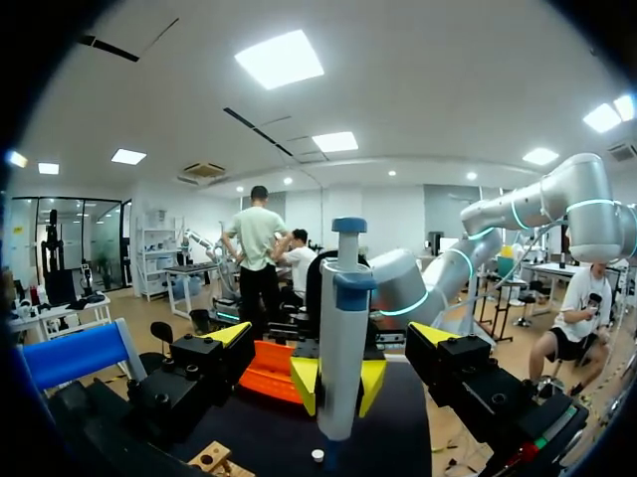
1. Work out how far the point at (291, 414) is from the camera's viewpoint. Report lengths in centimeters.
37.7 cm.
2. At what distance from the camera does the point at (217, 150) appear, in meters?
It's about 2.787 m away.
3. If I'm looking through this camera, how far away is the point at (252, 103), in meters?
Around 1.768 m.
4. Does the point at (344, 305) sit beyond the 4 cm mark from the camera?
yep
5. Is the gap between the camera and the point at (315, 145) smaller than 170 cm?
nope
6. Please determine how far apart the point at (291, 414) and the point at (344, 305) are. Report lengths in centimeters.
47.4 cm
